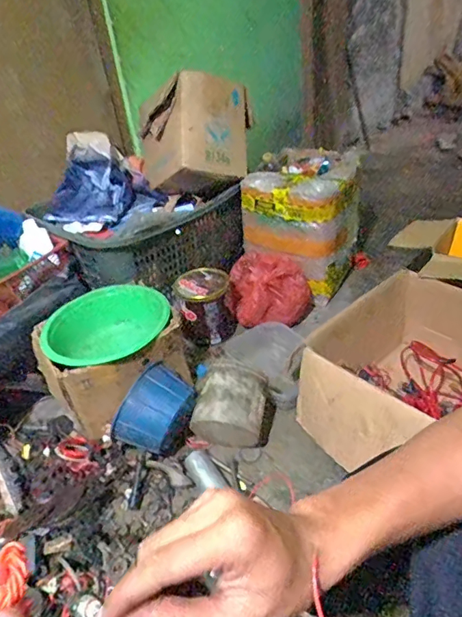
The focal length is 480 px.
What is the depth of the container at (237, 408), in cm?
97.3
